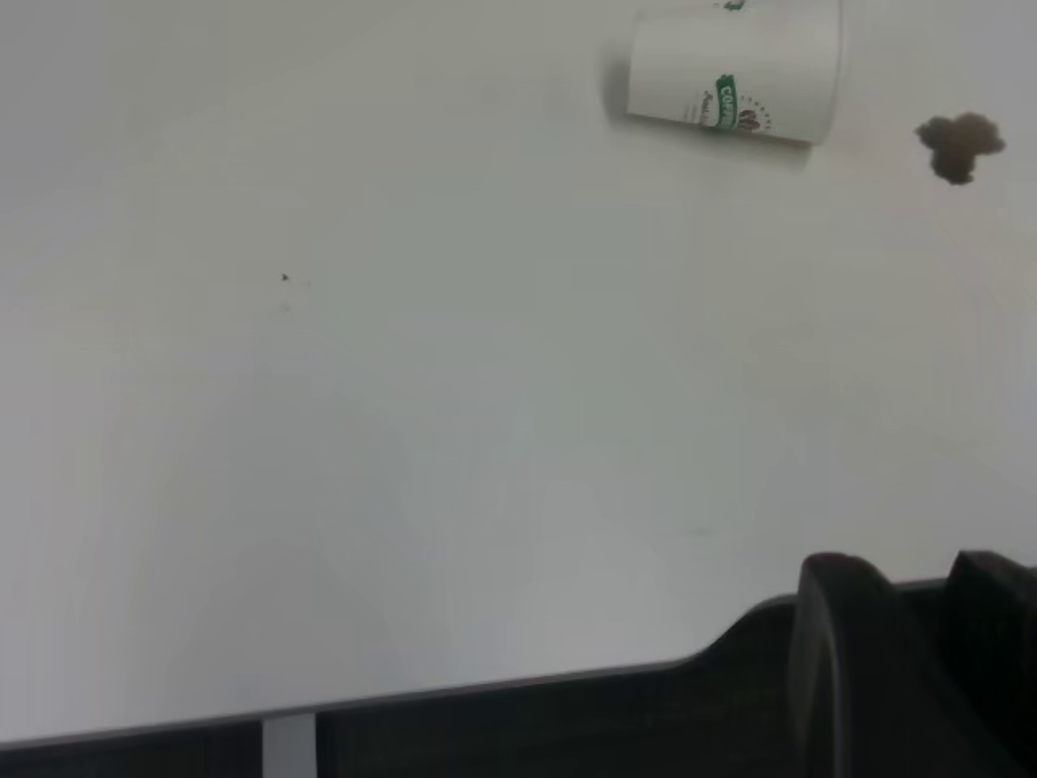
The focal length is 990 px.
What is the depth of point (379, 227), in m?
0.579
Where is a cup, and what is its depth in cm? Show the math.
Location: (731, 73)
Edge pixels: (628, 60), (840, 74)
Size in the image = sqrt((840 - 628)^2 + (74 - 60)^2) = 212 px
Actual size ≈ 12.2 cm
Distance = focal length * actual size / size in the image = 990 * 12.2 / 212 = 57.0 cm
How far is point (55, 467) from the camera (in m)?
0.496
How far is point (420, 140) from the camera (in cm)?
61.2
